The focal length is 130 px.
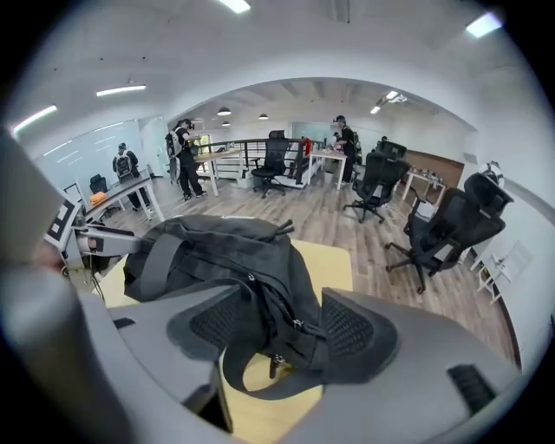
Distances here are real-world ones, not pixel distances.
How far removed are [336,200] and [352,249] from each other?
130.8 centimetres

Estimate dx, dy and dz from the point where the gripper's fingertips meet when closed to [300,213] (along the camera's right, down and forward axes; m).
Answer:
(0.326, -0.193, 1.860)

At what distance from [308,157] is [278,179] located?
0.913 metres

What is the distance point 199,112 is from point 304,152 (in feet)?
19.631

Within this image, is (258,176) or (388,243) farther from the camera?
(258,176)

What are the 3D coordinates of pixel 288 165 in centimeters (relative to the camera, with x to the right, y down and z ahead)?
(19.7, -129.2, 277.2)

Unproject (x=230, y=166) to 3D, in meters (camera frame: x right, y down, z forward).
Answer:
(-1.335, -1.544, 3.254)

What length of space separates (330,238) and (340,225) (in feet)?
1.113

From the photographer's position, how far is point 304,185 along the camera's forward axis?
10.029 feet

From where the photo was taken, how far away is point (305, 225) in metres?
1.713

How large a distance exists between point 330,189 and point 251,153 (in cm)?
226.4

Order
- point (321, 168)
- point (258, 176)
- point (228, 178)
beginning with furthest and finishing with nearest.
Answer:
point (321, 168) > point (228, 178) > point (258, 176)

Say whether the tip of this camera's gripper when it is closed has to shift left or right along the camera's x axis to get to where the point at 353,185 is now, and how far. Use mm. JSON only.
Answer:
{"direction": "right", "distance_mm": 1197}

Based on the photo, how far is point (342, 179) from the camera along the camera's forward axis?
128.17 inches

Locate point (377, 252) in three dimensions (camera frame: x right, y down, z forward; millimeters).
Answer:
(1144, 348, 1296)

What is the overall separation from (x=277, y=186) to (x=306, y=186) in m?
0.729

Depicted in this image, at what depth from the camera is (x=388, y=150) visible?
1058 mm

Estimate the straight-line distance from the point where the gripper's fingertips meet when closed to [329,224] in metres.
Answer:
1.786

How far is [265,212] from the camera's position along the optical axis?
198.4 cm

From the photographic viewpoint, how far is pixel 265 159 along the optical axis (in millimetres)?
2499

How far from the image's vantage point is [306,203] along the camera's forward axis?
88.90 inches

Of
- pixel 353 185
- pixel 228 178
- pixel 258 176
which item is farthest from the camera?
pixel 228 178

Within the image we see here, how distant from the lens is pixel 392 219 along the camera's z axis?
1889 mm

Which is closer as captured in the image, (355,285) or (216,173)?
(355,285)

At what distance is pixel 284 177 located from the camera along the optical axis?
123.77 inches

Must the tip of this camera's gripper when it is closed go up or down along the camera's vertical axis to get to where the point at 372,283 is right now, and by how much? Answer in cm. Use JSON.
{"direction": "down", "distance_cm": 50.5}
